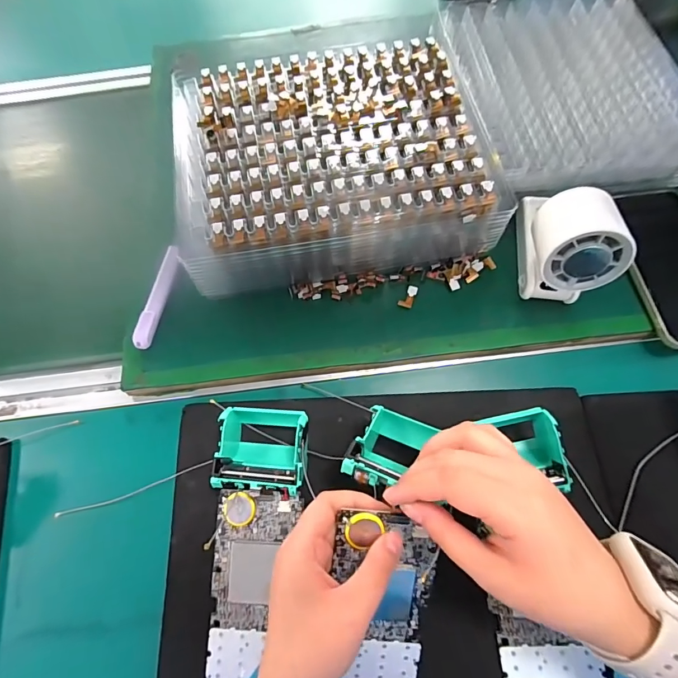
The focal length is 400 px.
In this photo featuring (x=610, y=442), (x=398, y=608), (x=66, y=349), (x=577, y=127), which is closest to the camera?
(x=398, y=608)

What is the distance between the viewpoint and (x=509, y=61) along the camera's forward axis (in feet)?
1.566

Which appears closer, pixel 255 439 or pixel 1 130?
pixel 255 439

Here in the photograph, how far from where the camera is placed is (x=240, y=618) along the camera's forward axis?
0.287m

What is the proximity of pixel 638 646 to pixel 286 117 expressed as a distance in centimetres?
45.0

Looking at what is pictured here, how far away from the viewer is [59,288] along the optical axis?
1.595 feet

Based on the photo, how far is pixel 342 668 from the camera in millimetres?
216

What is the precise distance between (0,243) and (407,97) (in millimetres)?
462

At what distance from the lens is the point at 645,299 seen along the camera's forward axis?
0.380m

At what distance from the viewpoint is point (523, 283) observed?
1.239 feet

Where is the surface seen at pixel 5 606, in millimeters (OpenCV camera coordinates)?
(-268, 215, 305)

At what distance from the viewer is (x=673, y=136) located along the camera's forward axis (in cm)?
43.4

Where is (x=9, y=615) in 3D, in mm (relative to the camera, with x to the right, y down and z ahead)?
(-263, 221, 304)

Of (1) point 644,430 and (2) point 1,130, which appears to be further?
(2) point 1,130

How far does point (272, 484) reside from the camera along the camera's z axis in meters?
0.298

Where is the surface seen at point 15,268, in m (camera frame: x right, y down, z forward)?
(-0.369, -0.081, 0.445)

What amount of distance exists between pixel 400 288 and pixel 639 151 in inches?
11.42

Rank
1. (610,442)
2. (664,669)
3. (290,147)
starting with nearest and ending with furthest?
(664,669) < (610,442) < (290,147)

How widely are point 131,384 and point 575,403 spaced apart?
389 millimetres

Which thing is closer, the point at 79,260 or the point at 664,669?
the point at 664,669

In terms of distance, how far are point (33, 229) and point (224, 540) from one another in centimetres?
42.9

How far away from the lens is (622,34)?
0.502 metres

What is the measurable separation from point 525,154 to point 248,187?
0.920 feet
